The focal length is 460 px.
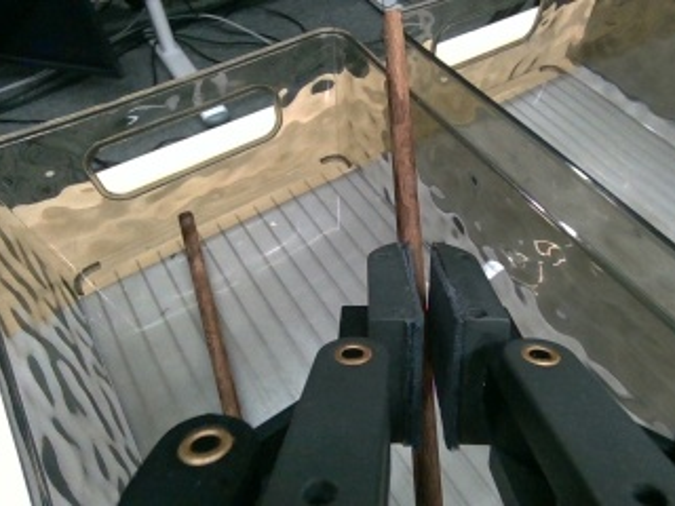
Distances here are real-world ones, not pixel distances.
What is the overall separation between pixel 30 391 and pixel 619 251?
0.18m

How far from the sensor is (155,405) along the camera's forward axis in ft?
0.61

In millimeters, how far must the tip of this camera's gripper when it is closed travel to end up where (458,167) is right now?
76

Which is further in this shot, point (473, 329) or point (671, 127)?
point (671, 127)

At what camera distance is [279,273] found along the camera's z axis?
217mm

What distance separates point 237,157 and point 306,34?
6.5 centimetres

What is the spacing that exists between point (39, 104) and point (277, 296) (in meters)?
1.44

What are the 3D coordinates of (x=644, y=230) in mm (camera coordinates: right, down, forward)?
(97, -7, 136)

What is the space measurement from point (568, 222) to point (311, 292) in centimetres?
11.2

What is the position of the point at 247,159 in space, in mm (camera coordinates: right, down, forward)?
(-43, -46, 226)

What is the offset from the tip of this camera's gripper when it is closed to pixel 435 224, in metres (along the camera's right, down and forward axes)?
(0.026, -0.019, 0.098)

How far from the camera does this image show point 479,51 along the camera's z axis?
0.849ft

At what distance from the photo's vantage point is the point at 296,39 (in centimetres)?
19.6

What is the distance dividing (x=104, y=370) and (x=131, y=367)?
0.01 metres

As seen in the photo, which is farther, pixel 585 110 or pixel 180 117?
pixel 585 110

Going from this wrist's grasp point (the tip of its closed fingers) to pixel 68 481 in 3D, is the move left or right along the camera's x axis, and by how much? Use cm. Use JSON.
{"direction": "left", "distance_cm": 8.5}

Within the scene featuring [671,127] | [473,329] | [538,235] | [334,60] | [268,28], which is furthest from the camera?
[268,28]

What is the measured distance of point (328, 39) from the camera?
0.20 metres

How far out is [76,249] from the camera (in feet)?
0.70

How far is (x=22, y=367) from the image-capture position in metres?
0.12

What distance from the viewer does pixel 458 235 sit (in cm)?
19.5

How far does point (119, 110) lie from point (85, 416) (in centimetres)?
11.0

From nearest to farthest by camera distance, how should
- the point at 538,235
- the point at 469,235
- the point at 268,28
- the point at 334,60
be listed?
the point at 538,235 → the point at 469,235 → the point at 334,60 → the point at 268,28

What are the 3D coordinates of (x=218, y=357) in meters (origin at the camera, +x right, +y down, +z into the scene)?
(-0.048, 0.042, 0.190)

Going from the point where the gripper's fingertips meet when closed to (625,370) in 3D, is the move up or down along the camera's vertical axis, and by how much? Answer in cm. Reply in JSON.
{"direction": "down", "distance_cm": 3.3}

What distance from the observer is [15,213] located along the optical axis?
0.19m

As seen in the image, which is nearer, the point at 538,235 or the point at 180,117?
the point at 538,235
